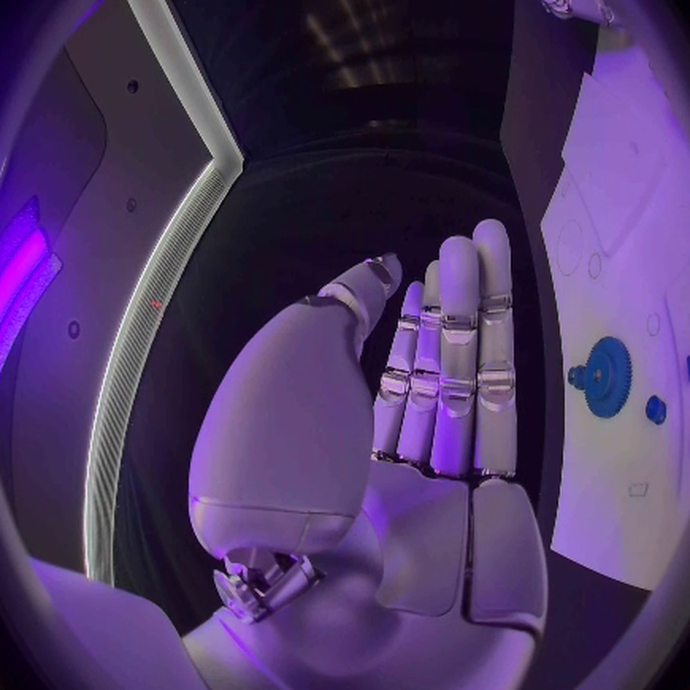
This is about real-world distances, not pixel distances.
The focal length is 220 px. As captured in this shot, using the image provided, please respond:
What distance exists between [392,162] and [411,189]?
0.443ft

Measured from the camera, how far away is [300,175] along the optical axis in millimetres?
723

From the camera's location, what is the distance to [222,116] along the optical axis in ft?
3.442

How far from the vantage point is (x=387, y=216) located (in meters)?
0.488

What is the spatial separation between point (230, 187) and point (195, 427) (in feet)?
3.687

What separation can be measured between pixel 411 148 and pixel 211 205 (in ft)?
3.700

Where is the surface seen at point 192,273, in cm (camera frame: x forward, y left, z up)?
(86.5, 74.0, 26.8)

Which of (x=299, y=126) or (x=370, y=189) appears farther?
(x=299, y=126)

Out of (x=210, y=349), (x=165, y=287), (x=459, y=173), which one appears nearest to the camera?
(x=459, y=173)

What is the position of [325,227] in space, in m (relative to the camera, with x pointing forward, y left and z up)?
(0.561, 0.055, 0.261)

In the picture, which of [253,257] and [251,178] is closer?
[253,257]

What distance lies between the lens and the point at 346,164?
2.065 feet

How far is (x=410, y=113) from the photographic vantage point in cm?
64.3

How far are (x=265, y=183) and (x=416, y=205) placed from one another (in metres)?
0.733

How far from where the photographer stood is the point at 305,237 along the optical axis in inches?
22.95

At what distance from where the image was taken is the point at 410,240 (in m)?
0.444

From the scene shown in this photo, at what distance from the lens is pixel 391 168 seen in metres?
0.541

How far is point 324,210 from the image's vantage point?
588 mm

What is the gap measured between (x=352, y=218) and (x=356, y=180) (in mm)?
143

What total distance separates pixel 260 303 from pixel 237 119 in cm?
132.3

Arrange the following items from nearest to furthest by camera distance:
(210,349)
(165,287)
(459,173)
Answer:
1. (459,173)
2. (210,349)
3. (165,287)

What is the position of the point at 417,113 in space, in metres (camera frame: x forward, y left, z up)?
(0.629, -0.288, 0.745)
